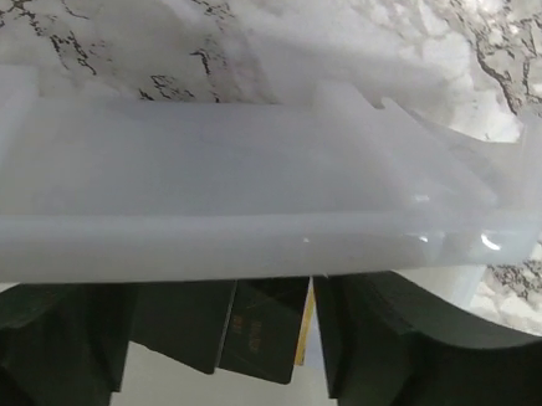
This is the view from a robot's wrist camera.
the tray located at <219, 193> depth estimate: 101 mm
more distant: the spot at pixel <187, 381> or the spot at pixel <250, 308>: the spot at pixel <187, 381>
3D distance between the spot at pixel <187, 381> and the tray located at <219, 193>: 150 mm
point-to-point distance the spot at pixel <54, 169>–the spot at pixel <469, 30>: 128 mm
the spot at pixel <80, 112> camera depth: 130 mm
